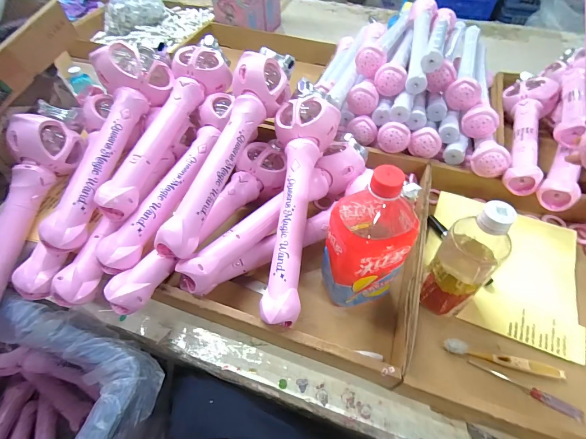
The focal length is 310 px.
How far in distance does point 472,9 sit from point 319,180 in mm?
2111

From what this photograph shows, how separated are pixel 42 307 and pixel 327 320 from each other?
381 millimetres

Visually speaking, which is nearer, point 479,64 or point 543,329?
point 543,329

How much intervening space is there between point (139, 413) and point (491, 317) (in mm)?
472

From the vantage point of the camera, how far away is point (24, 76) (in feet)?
1.54

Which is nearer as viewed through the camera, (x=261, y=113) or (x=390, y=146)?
(x=261, y=113)

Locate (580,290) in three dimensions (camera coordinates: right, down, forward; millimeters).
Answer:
(416, 104, 454)

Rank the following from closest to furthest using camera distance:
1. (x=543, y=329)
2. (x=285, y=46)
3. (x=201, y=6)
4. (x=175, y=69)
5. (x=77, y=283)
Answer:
1. (x=77, y=283)
2. (x=543, y=329)
3. (x=175, y=69)
4. (x=285, y=46)
5. (x=201, y=6)

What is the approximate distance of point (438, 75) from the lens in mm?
546

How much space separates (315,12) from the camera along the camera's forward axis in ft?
3.42

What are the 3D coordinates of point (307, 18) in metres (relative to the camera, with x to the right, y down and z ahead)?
(0.048, -0.651, 1.015)

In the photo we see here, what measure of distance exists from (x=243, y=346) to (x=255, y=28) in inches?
34.40

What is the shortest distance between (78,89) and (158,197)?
557 millimetres

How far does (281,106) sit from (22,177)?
1.272 ft

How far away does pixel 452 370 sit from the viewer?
38.5cm

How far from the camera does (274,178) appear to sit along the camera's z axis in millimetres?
520

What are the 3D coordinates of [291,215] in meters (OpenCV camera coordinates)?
(-0.003, -0.006, 0.414)

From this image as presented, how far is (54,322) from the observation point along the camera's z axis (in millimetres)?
399

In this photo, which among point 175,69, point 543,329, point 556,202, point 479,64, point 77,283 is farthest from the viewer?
point 479,64

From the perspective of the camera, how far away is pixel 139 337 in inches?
16.40

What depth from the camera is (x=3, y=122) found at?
18.00 inches

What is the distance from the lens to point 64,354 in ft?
1.28

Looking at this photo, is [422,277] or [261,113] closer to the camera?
[422,277]
